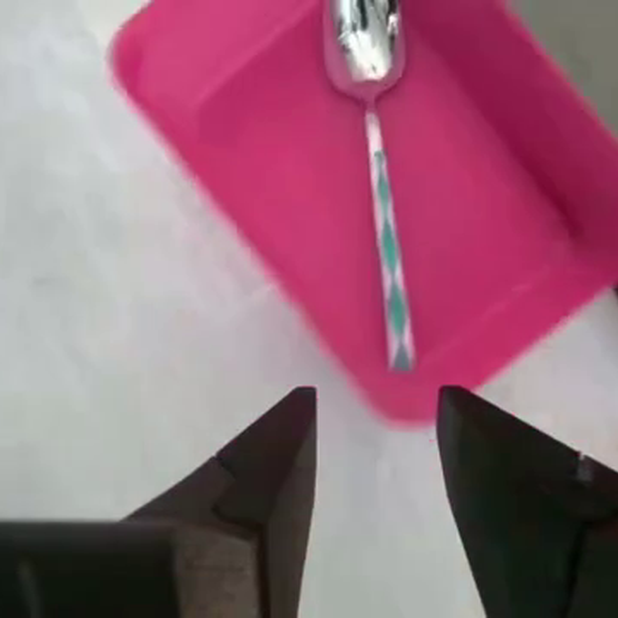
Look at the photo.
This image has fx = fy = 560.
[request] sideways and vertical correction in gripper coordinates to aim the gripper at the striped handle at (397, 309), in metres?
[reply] right: 0.02 m; down: 0.03 m
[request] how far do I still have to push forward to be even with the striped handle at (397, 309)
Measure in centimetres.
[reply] 14 cm
